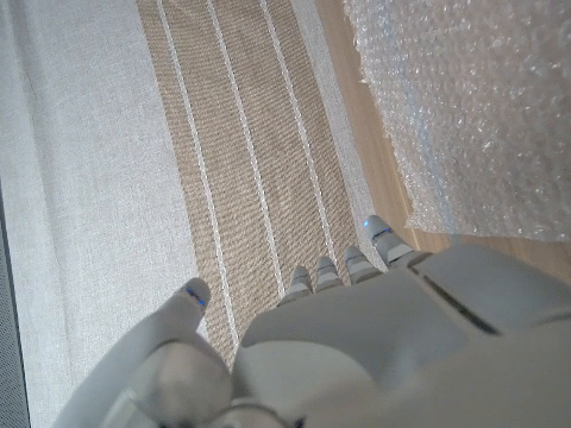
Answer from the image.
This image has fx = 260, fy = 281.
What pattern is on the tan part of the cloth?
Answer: It has thin white stripes running along its length.
How far does the camera sit from the wrap @ column 520, row 108? Use cm. A rough figure will do. Spell it out.
Answer: Fourteen centimetres.
I'd like the distance from the camera to the spot at column 333, row 159. Use cm. A rough figure will do. Spell it out.
Answer: Fifty-two centimetres.
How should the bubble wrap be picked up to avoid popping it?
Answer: Grip it gently, without squeezing hard.
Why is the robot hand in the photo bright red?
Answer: It isn't red; it's grey.
